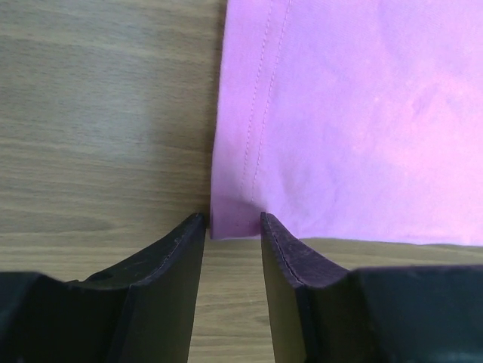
1. What forward advance puts the fingertips level with the pink cloth at column 349, row 128? Roughly is fine. Write numbers in words.
Three centimetres
2. Is the pink cloth at column 349, row 128 left or right of the gripper, and by how much? Roughly is fine. Write numbers in words.
Right six centimetres
